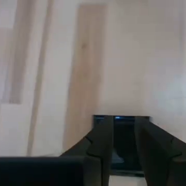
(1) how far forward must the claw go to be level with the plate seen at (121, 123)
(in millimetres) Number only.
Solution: 69
